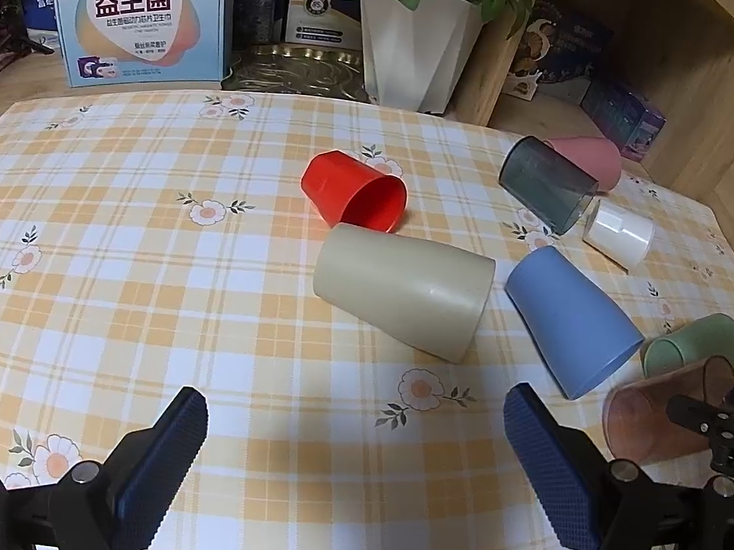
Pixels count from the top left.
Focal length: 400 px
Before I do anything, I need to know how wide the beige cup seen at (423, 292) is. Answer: 6 cm
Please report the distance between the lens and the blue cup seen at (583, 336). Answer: 23 cm
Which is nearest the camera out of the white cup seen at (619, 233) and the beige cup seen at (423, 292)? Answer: the beige cup
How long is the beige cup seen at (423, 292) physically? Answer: 10 cm
